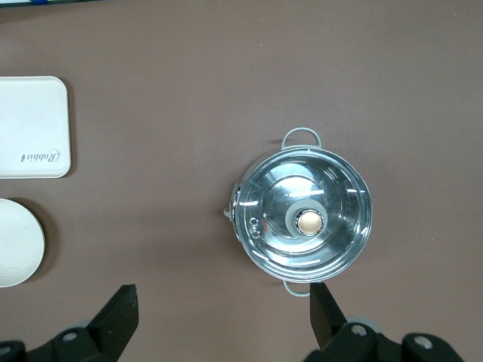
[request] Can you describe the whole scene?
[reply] A plain brownish surface is seen from above, with a clear-lidded pot right of center. On the left are a white rounded rectangular item with small lettering and a round white item, both cut off by the picture's edge. Two black gripper fingers reach in from the bottom.
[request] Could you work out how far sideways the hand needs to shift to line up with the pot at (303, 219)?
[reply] Should be 110 mm to the right.
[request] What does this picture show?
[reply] It shows a pot with a clear lid and two white items on a plain brown surface, with black gripper fingers at the bottom edge.
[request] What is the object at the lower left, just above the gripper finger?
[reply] It is a round white object, partly cut off by the edge of the picture.
